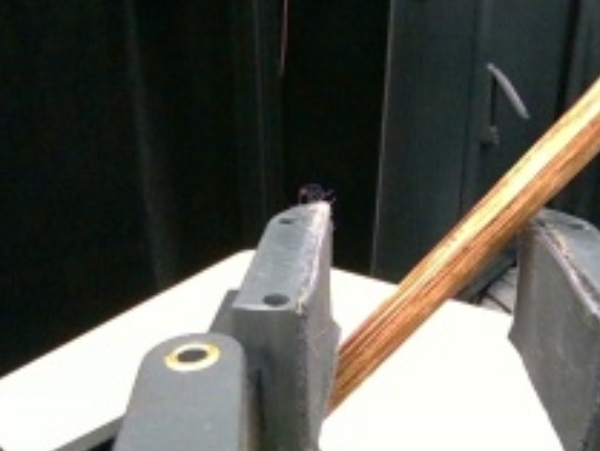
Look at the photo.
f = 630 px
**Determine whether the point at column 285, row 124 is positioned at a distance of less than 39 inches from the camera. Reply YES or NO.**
NO

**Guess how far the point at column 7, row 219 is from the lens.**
112.0 centimeters

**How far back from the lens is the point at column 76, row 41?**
114.4 centimeters

